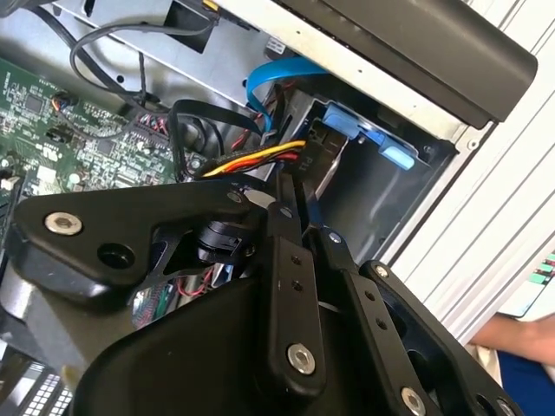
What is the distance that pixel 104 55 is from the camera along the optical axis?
0.870ft

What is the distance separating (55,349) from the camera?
6.3 cm

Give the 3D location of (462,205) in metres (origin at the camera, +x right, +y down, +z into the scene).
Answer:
(0.195, -0.002, 0.357)

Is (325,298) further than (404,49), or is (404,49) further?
(404,49)

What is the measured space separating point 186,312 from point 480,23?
15.7 centimetres

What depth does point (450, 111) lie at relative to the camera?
0.475ft

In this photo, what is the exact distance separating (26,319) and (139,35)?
165 mm

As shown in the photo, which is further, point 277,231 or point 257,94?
point 257,94

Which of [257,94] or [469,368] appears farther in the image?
[257,94]

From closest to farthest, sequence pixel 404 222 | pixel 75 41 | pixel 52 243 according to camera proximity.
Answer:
pixel 52 243 < pixel 404 222 < pixel 75 41

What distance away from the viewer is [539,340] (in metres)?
0.559

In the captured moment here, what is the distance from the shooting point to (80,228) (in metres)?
0.071

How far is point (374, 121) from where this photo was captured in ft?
0.518

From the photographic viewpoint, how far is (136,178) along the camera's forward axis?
295 mm

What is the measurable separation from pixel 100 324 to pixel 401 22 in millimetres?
140

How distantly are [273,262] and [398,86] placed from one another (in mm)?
96

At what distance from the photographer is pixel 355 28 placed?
129 mm

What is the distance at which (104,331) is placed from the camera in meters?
0.064

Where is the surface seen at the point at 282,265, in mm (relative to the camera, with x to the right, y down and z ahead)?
(1, 15, 88)

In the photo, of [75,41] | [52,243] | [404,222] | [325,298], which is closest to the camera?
[52,243]

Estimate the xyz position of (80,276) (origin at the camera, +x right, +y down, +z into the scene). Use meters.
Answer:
(-0.037, 0.013, 0.063)

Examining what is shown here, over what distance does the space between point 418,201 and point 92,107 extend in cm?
25.1

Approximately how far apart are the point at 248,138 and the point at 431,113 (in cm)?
16.0
